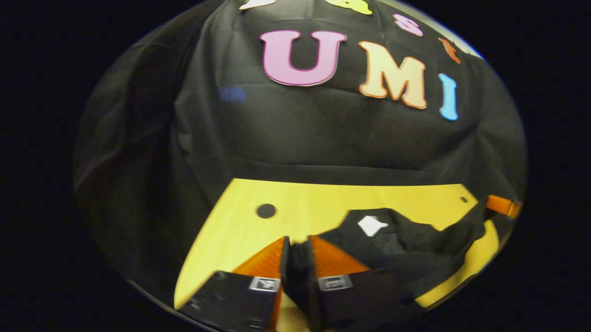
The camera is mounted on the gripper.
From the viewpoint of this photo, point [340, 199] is 40.2 cm away.
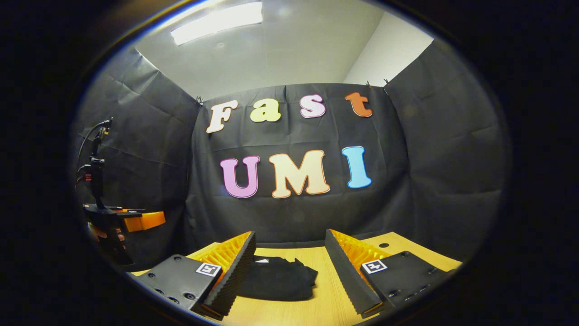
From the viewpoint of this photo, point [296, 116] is 100.2 cm away.
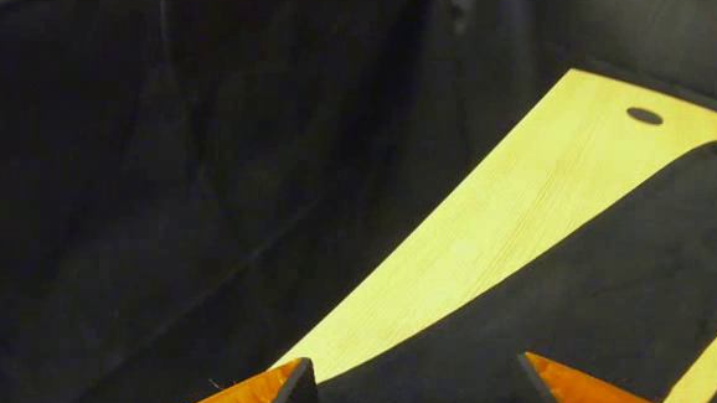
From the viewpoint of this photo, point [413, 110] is 74.6 cm away.
